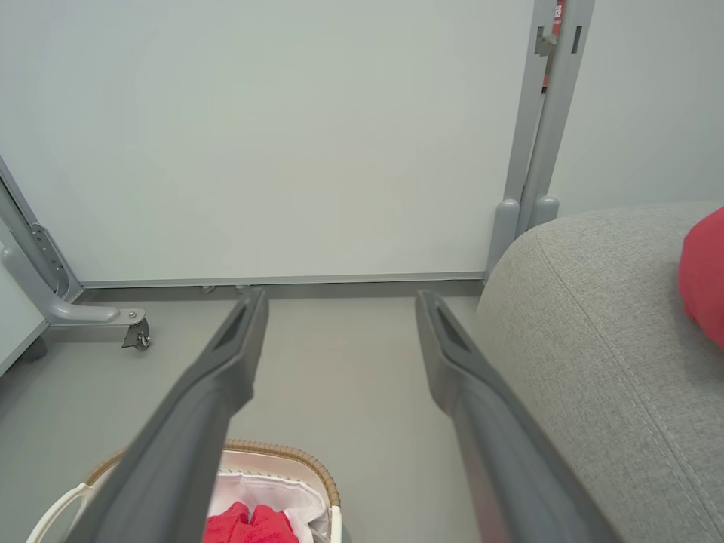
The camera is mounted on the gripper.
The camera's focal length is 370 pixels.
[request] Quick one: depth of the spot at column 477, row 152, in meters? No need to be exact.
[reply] 0.63 meters
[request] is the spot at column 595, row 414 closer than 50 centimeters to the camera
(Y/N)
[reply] Y
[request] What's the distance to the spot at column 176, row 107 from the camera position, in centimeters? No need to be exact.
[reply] 59 centimeters
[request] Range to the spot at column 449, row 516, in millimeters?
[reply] 482 millimeters
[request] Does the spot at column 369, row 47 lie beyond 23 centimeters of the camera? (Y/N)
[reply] Y
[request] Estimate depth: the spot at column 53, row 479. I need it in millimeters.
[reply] 523 millimeters
